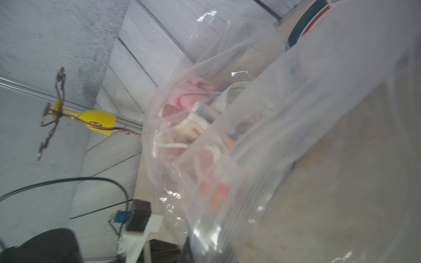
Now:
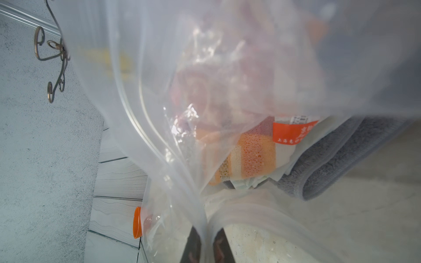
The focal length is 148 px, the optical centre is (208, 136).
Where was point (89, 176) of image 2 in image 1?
hidden
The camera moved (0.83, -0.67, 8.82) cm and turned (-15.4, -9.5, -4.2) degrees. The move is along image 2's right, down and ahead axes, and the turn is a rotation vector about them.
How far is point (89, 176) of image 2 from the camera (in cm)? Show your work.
In image 1: hidden, so can't triangulate
Estimated depth ≈ 58.6 cm
